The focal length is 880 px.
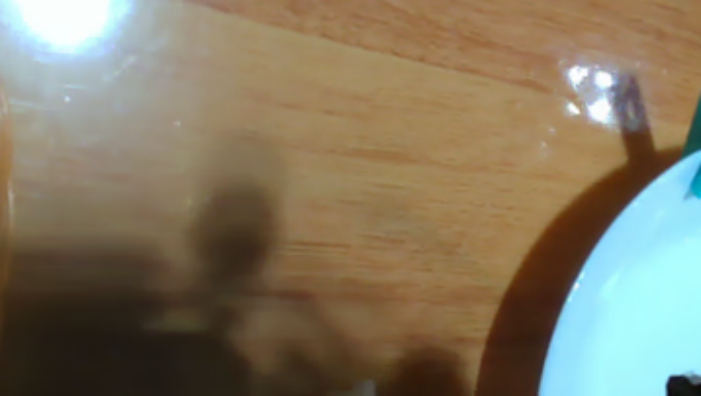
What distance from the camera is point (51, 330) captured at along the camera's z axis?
25.8cm

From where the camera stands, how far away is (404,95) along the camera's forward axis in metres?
0.30

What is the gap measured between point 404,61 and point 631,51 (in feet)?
0.31

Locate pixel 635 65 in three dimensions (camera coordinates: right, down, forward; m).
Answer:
(0.107, -0.050, 0.332)

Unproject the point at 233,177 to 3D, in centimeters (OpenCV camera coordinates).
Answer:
(-3.6, -0.6, 27.5)

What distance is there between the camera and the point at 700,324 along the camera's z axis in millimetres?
349

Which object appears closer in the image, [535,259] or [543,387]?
[543,387]

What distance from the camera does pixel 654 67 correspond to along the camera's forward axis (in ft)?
1.10

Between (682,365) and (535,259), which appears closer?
(535,259)

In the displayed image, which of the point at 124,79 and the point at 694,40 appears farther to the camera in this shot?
the point at 694,40

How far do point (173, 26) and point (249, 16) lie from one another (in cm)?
2.4

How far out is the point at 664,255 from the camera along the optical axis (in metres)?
0.34

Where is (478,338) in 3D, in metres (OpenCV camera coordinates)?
(0.046, 0.050, 0.315)

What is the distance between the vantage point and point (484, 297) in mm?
315

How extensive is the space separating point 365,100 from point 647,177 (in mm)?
122

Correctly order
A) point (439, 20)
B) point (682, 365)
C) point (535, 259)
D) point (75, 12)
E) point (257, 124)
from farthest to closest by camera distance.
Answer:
1. point (682, 365)
2. point (535, 259)
3. point (439, 20)
4. point (257, 124)
5. point (75, 12)

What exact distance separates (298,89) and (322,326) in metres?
0.08

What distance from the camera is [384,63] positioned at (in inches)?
11.49

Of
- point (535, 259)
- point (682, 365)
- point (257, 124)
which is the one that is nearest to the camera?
point (257, 124)

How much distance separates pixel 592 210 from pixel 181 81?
6.29 inches

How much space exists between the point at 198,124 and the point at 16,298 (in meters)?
0.07

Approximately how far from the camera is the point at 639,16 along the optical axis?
0.33 m

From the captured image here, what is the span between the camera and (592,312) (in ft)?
1.03
